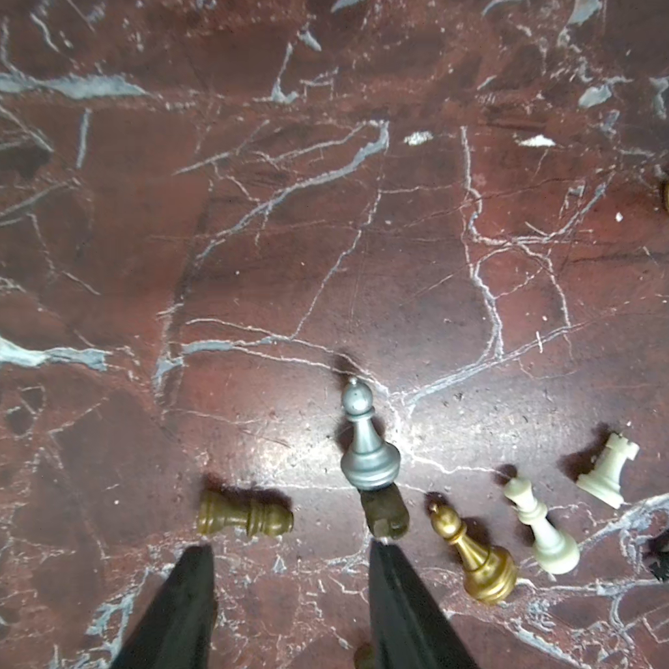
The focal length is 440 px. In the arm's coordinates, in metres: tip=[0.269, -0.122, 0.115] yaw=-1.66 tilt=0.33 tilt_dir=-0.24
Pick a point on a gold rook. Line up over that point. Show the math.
Gold rook: at (244, 514)
Where the gripper would land: (278, 401)
Error right in the picture ≈ -0.015 m
Error up in the picture ≈ -0.046 m
Picture right, in the arm's axes = (cos(yaw), sin(yaw)) = (cos(-1.66), sin(-1.66)) = (-0.089, -0.996)
Picture up, in the arm's axes = (-sin(yaw), cos(yaw)) = (0.996, -0.089)
Move = error right × picture right + error up × picture up = -0.015 × (-0.089, -0.996) + (-0.046) × (0.996, -0.089) = (-0.044, 0.019) m
Target = tip + move = (0.269, -0.122) + (-0.044, 0.019) = (0.225, -0.103) m
Length of the move = √((-0.044)² + 0.019²) = 0.048 m
Lined up before moving (within 0.02 m)? 0.048 ≥ 0.02, so no
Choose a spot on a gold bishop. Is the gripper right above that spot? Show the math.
Gold bishop: at (477, 555)
Where the gripper would land: (278, 401)
Error right in the picture ≈ 0.088 m
Error up in the picture ≈ -0.064 m
Picture right, in the arm's axes = (cos(yaw), sin(yaw)) = (cos(-1.66), sin(-1.66)) = (-0.089, -0.996)
Picture up, in the arm's axes = (-sin(yaw), cos(yaw)) = (0.996, -0.089)
Move = error right × picture right + error up × picture up = 0.088 × (-0.089, -0.996) + (-0.064) × (0.996, -0.089) = (-0.072, -0.082) m
Target = tip + move = (0.269, -0.122) + (-0.072, -0.082) = (0.197, -0.204) m
Length of the move = √((-0.072)² + (-0.082)²) = 0.109 m
Lined up (within 0.02 m)? 0.109 ≥ 0.02, so no
